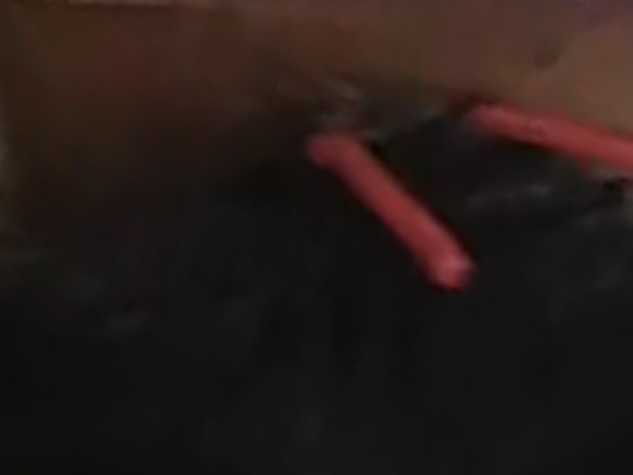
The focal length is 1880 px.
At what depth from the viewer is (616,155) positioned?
1.960 ft

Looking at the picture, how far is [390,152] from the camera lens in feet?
1.904

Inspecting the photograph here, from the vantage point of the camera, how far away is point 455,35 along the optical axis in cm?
61.0

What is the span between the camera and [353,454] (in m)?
0.471

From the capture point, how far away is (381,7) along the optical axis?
2.088 feet

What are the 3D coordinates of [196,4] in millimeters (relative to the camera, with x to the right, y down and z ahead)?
(-42, -82, 662)

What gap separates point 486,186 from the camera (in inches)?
23.91

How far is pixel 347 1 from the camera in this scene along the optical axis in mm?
645

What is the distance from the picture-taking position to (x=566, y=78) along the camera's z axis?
1.942 ft

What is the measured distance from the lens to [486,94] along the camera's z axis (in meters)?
0.603
